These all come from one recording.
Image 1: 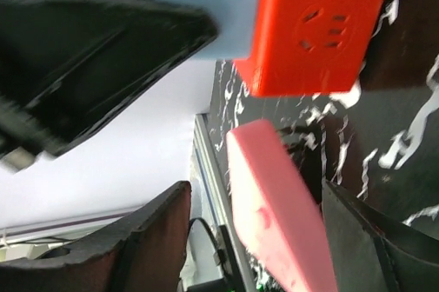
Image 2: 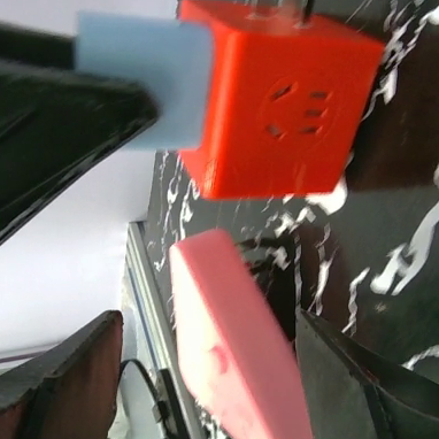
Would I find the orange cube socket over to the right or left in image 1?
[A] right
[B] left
[A] right
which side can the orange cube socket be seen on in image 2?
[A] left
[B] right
[B] right
